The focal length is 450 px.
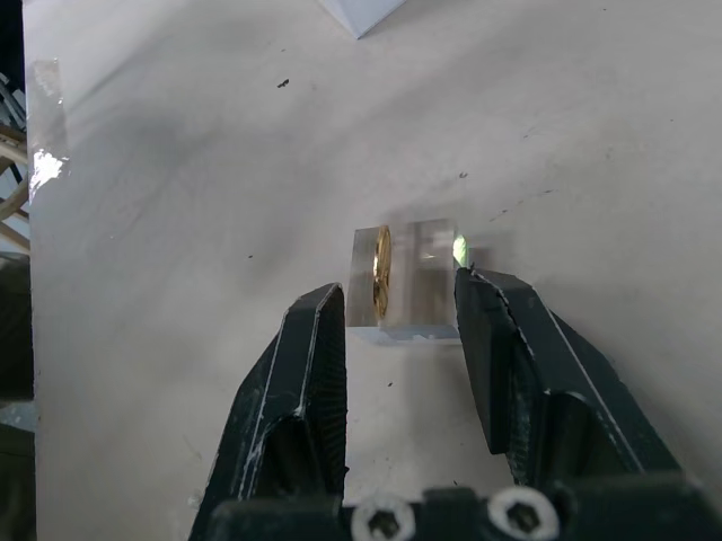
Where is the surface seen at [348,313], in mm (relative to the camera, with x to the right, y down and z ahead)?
(-2, 11, 112)

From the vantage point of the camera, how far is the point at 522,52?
15.4 cm

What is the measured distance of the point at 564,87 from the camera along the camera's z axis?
0.14 meters

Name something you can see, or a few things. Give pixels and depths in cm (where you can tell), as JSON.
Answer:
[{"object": "gold coin", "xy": [380, 272], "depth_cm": 11.3}, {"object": "small clear case", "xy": [410, 281]}]

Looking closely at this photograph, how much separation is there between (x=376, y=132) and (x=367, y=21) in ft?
0.17

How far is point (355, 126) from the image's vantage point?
0.17 metres

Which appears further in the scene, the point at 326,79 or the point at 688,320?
the point at 326,79

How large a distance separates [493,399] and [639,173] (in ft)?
0.30

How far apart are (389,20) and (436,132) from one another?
2.69 inches

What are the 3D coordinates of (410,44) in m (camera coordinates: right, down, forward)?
(0.023, -0.092, 0.179)

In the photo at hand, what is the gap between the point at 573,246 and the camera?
121 millimetres

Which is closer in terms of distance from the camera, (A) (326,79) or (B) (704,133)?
(B) (704,133)

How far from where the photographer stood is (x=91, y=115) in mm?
274

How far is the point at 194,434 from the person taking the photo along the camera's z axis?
140 millimetres

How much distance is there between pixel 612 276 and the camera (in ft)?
0.37

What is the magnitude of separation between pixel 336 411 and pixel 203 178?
0.499 feet

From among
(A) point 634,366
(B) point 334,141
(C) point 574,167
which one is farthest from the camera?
(B) point 334,141

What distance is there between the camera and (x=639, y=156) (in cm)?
12.5
